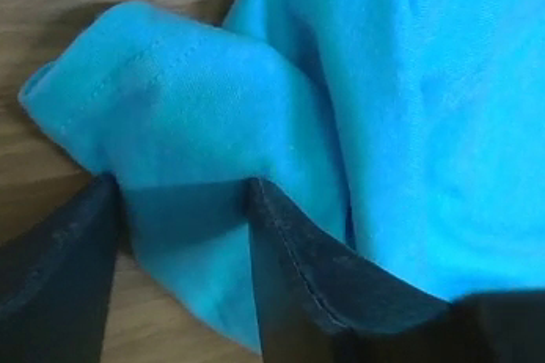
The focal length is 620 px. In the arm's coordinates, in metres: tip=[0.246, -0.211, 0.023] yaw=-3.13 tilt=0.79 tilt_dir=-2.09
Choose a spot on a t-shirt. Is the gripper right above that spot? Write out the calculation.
T-shirt: at (171, 110)
Going straight down, the gripper lands at: (181, 193)
Offset right in the picture ≈ -0.007 m
Offset up in the picture ≈ 0.023 m
Picture right, in the arm's axes = (cos(yaw), sin(yaw)) = (cos(-3.13), sin(-3.13)) = (-1.000, -0.012)
Picture up, in the arm's axes = (-sin(yaw), cos(yaw)) = (0.012, -1.000)
Move = offset right × picture right + offset up × picture up = -0.007 × (-1.000, -0.012) + 0.023 × (0.012, -1.000) = (0.007, -0.023) m
Goal = tip + move = (0.246, -0.211) + (0.007, -0.023) = (0.253, -0.234) m
Distance to move = √(0.007² + (-0.023)²) = 0.024 m
Lined up (within 0.02 m)? 0.024 ≥ 0.02, so no
